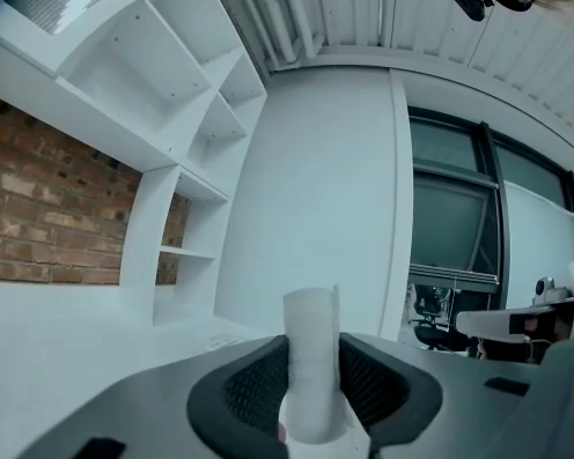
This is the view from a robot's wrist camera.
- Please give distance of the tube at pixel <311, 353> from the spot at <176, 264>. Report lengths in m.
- 0.913m.
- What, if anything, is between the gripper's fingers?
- A white cylindrical object
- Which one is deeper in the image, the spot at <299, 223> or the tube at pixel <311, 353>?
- The spot at <299, 223>.
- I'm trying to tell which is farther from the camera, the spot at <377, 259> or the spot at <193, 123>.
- The spot at <377, 259>.
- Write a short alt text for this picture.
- Gripper holding a white cylinder near white shelves
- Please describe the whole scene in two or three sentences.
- The view looks across a pale surface in a room with white shelves on the left, some with exposed brick behind them. A plain white panel stands in the middle, with dark-framed windows to its right and a ribbed white ceiling above. In the foreground, the dark fingers of a gripper are closed around a white cylindrical object.
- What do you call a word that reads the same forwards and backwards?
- A palindrome
